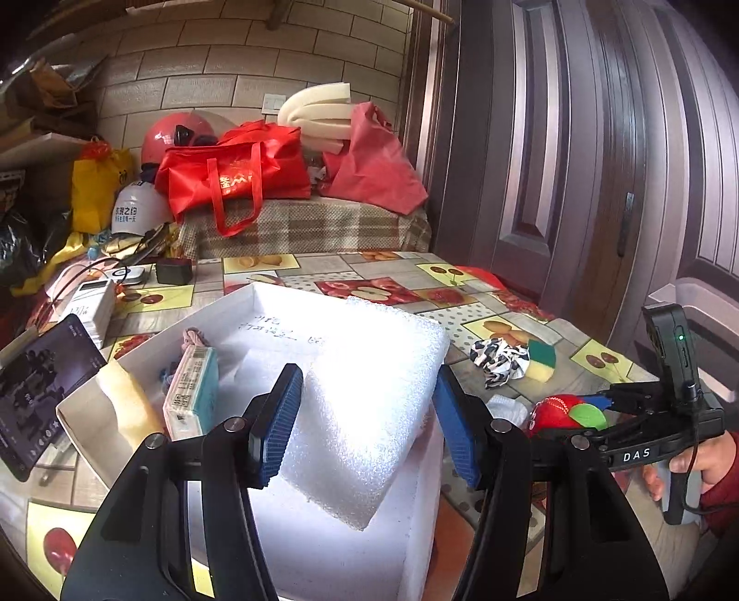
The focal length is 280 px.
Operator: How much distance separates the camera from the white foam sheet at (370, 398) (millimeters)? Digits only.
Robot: 104
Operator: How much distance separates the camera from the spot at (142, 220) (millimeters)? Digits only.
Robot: 579
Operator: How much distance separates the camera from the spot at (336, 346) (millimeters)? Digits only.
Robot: 120
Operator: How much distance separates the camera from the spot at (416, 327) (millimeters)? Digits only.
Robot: 120
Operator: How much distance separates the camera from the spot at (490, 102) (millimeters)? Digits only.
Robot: 779
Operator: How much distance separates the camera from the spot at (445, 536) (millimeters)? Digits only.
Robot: 127
